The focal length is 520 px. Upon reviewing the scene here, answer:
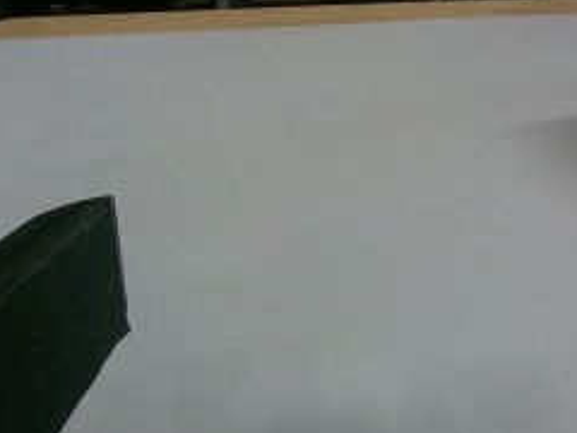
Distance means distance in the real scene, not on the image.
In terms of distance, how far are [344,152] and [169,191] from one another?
96mm

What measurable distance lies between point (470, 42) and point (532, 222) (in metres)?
0.223

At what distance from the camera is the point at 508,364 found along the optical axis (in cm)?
18.8

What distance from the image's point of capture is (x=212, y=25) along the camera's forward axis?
18.44 inches

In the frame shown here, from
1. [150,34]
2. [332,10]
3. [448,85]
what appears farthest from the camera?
[332,10]

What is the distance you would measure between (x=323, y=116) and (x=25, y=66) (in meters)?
0.201

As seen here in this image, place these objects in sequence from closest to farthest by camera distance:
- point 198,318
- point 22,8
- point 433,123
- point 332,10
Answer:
point 198,318 → point 433,123 → point 332,10 → point 22,8

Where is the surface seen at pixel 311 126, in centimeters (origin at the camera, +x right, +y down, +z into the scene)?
(1.4, -5.4, 30.8)

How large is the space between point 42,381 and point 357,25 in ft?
1.354

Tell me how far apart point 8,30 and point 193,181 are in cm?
29.3

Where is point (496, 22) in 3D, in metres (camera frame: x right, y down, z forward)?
(0.186, -0.173, 0.447)

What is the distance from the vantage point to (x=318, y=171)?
275 millimetres

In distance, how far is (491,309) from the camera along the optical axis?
0.681ft

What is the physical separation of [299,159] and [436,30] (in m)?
0.228

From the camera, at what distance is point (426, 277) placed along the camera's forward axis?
0.721ft

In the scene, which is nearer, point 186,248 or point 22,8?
point 186,248

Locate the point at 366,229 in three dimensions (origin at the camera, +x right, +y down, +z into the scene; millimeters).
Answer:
(37, 6, 241)

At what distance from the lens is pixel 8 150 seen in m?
0.283

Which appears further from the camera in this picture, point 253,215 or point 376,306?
point 253,215

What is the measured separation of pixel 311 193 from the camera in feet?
0.856

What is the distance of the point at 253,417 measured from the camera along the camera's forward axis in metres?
0.174

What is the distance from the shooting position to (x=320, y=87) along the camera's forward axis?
345 mm

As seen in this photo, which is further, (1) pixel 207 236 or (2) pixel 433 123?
(2) pixel 433 123
